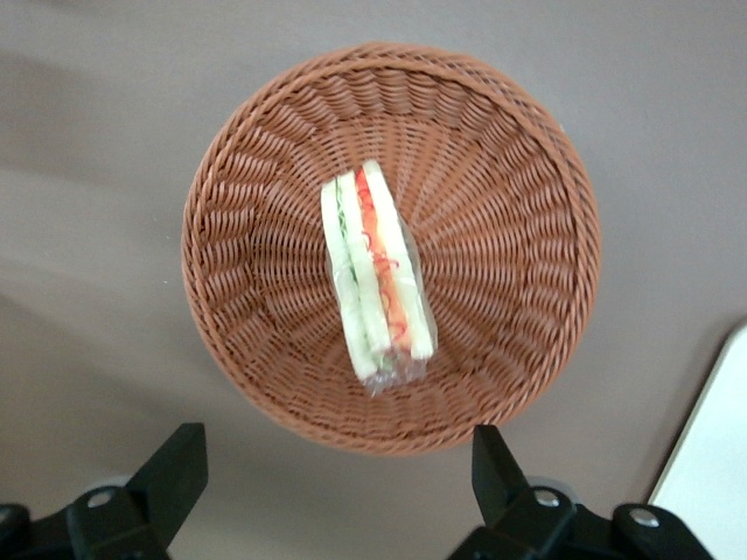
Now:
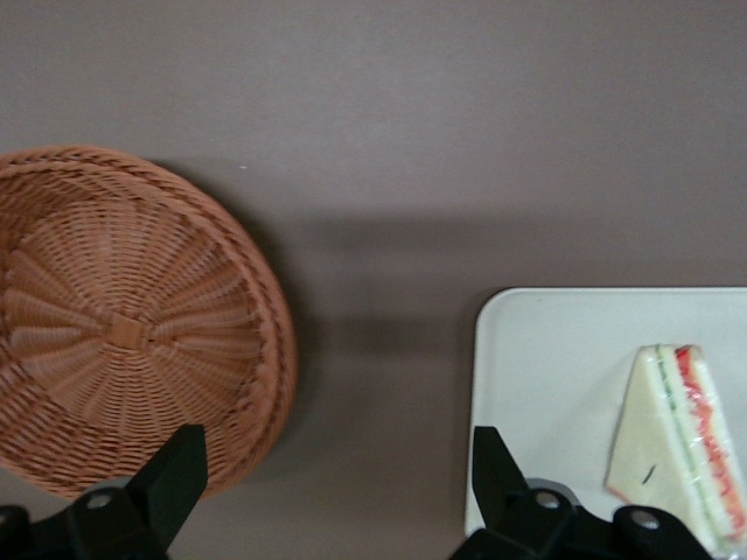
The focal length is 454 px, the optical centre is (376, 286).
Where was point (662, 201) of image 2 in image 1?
out of view
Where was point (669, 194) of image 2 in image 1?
out of view
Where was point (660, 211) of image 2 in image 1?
out of view
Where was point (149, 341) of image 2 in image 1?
hidden
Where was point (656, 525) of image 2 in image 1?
on the gripper
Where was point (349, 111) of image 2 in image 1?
[688, 103]
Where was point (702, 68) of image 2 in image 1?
out of view
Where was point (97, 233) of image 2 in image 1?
[395, 152]
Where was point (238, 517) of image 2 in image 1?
[400, 480]
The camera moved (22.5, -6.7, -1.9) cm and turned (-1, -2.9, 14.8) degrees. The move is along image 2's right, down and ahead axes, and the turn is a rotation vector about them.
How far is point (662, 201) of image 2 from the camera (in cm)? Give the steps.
Same point in image 1: out of view, so can't triangulate
Estimated depth ≈ 35.0 cm
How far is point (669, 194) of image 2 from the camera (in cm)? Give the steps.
Same point in image 1: out of view, so can't triangulate
Estimated depth ≈ 34.8 cm
